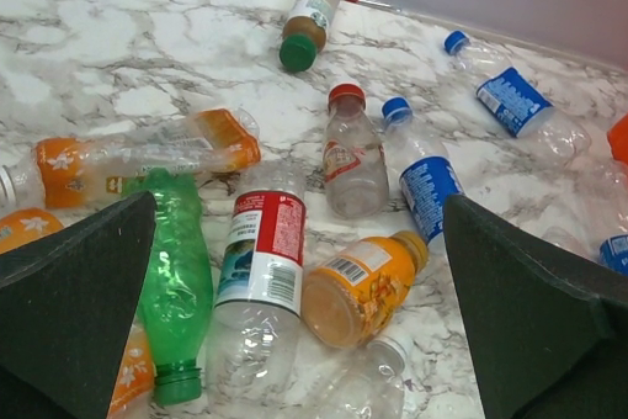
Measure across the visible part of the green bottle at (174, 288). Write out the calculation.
Real size: about 15.8 cm
Opposite edges: (159, 168), (188, 401)
Size in pixels = sqrt((188 - 159)^2 + (401 - 168)^2) = 235 px
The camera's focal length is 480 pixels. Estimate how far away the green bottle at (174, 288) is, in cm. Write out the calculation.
Depth = focal length * real size / size in pixels = 480 * 15.8 / 235 = 32.3 cm
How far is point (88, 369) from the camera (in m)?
0.106
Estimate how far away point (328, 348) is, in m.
0.384
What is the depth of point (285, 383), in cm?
35.9
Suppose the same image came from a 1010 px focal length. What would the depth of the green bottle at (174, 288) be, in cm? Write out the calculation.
Depth = focal length * real size / size in pixels = 1010 * 15.8 / 235 = 67.9 cm
